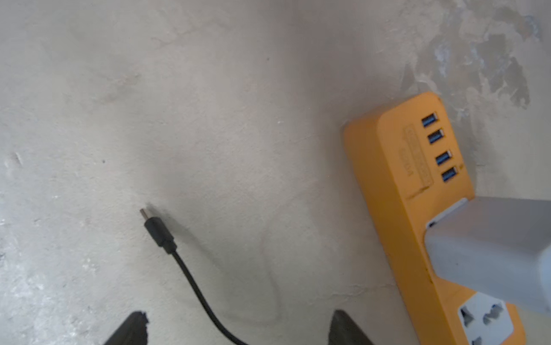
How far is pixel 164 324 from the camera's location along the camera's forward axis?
0.480 ft

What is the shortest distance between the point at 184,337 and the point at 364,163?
0.137 meters

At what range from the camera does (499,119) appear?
9.72 inches

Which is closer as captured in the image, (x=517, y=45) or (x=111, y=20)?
(x=111, y=20)

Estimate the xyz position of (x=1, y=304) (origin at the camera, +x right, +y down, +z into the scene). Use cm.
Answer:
(-12.7, 5.7, 11.8)

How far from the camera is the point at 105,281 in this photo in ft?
0.444

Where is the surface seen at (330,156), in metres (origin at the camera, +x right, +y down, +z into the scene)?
(0.033, -0.009, 0.187)

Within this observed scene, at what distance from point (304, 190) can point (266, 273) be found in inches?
2.00

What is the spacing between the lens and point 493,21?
0.248m

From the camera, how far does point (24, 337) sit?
0.398 feet

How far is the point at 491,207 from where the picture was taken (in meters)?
0.172

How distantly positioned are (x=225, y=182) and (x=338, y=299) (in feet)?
0.326

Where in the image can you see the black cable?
[210,313]

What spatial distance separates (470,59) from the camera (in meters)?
0.237

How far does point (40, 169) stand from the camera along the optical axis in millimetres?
125

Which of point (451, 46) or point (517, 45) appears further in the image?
point (517, 45)

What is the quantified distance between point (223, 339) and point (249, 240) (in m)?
0.052

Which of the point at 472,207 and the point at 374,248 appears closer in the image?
the point at 472,207
